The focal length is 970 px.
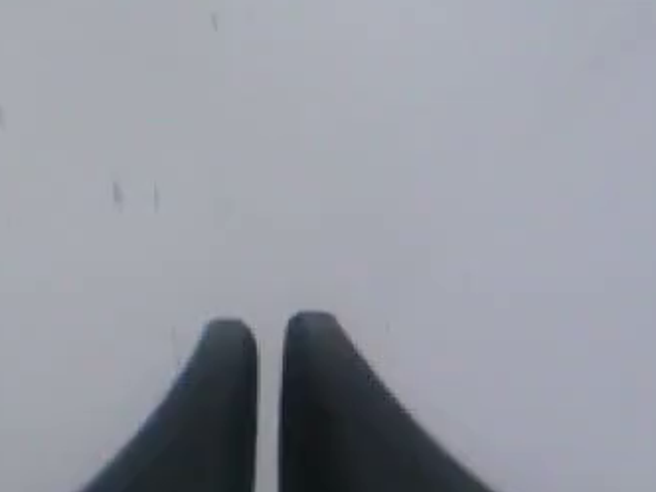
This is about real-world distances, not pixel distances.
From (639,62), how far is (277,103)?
0.165 m

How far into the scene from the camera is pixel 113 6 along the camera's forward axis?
1.502 feet

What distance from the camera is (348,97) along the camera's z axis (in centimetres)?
45.2

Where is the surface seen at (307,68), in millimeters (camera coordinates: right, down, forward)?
(-10, -84, 453)

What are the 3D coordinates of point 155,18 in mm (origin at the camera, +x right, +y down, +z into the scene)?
(-83, -109, 457)

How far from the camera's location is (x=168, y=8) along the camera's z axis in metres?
0.456

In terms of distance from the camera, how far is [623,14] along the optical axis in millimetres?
444

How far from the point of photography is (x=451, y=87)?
0.449 meters

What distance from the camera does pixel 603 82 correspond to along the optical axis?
0.445 meters

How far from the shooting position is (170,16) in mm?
456

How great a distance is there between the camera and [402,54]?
1.477 feet

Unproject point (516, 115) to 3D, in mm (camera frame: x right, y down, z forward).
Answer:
(86, -60, 448)

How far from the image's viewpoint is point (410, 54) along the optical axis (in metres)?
0.450
